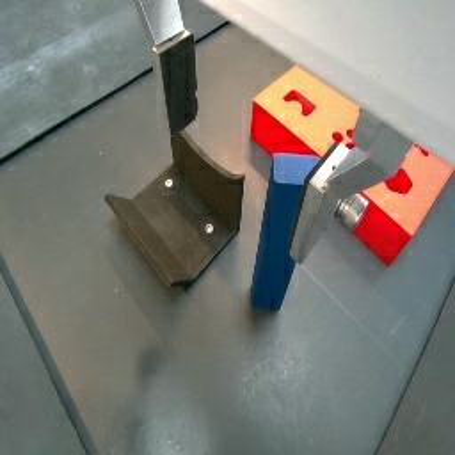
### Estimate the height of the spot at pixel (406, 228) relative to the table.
Its height is 5.0 cm.

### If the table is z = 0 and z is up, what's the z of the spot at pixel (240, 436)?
It's 0.0 cm up.

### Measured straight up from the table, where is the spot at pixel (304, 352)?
Its height is 0.0 cm.

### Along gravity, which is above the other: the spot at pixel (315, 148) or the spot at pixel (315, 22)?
It's the spot at pixel (315, 22).

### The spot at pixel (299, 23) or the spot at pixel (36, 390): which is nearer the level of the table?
The spot at pixel (36, 390) is lower.

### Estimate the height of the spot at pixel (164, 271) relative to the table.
Its height is 3.7 cm.

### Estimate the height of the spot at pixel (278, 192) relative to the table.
Its height is 14.3 cm.

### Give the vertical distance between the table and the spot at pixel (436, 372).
It's 2.0 cm up.

